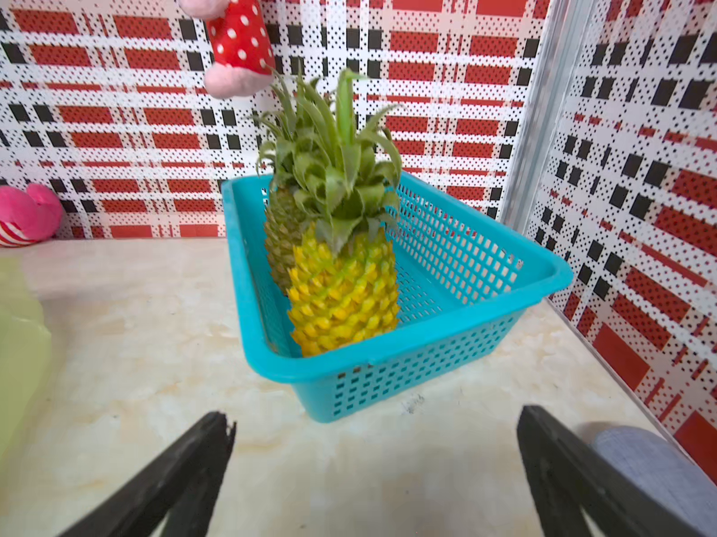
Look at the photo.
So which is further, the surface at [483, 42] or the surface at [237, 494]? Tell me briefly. Looks like the surface at [483, 42].
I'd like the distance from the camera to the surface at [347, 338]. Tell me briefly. Looks like 23.9cm.
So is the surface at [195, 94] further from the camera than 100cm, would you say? No.
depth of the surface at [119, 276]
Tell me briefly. 42.2cm.
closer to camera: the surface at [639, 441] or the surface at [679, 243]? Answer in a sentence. It's the surface at [639, 441].
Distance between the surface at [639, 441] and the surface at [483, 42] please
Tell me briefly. Straight line: 46.9cm.
